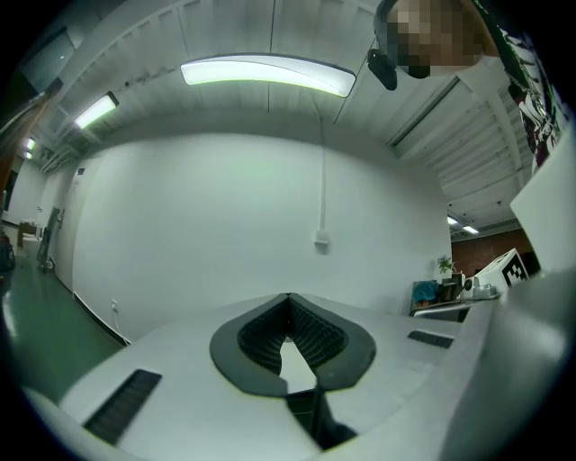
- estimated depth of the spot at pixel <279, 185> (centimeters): 97
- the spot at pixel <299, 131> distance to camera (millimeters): 1113
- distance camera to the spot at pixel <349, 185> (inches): 41
